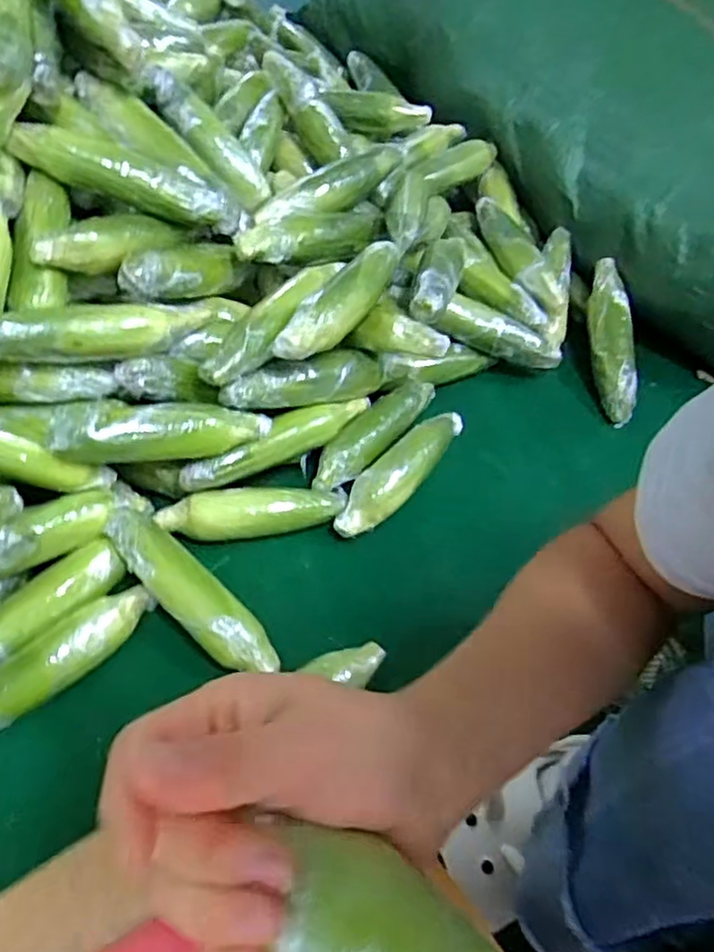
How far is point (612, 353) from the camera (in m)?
0.919
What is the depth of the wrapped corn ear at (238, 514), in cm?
74.0
